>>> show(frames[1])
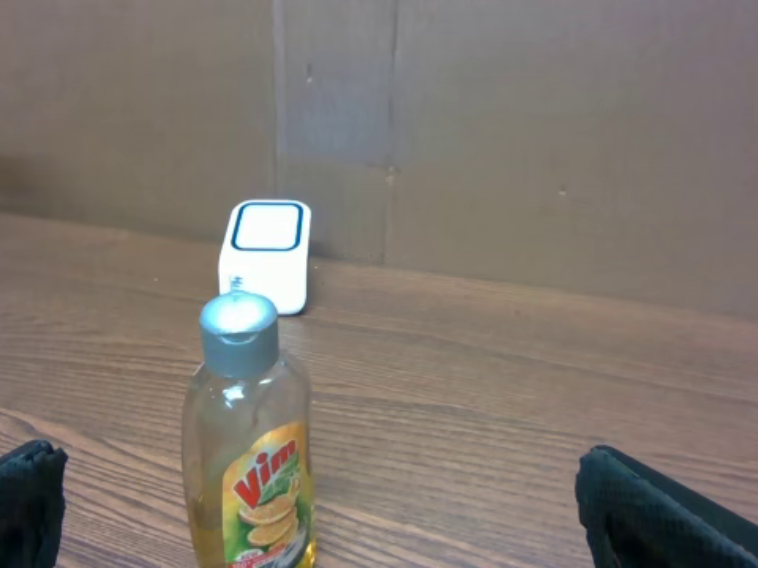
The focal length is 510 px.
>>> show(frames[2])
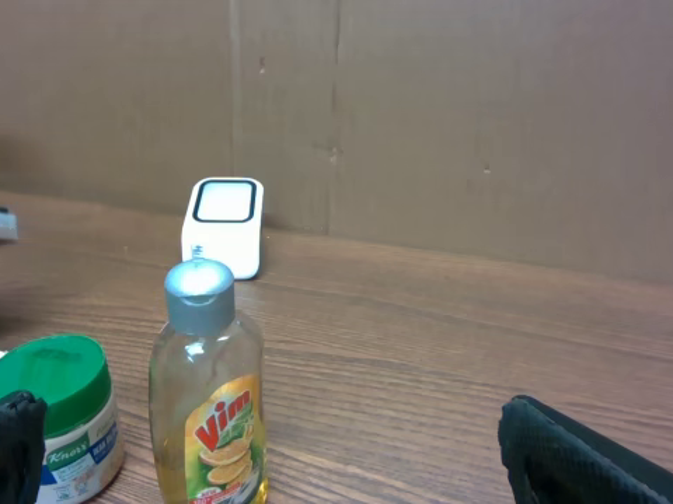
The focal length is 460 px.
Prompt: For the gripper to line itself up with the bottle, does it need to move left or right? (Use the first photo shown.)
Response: left

